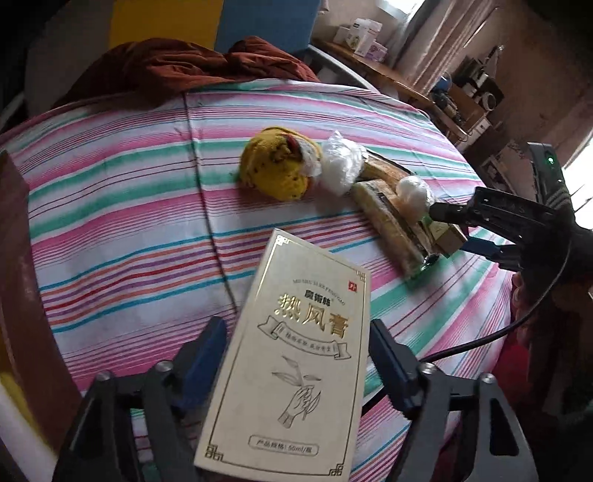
Prompt: Between the surface at (315,385) and the surface at (352,157), which is at greater depth?
(A) the surface at (315,385) (B) the surface at (352,157)
Response: B

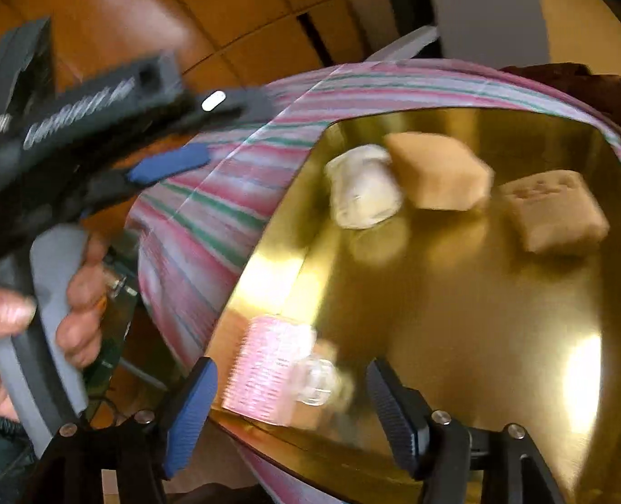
Prompt: Between the surface at (116,183) and the surface at (380,177), which is at greater depth?
(A) the surface at (116,183) (B) the surface at (380,177)
Response: B

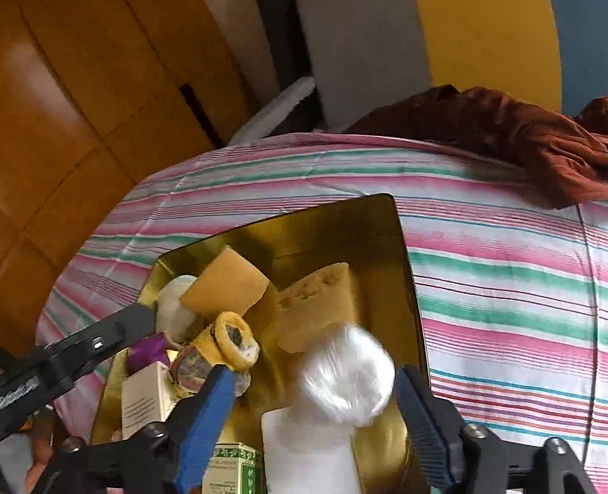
Prompt: Between the surface at (318,104) and the surface at (406,44), which is at greater depth?
(A) the surface at (318,104) (B) the surface at (406,44)
Response: A

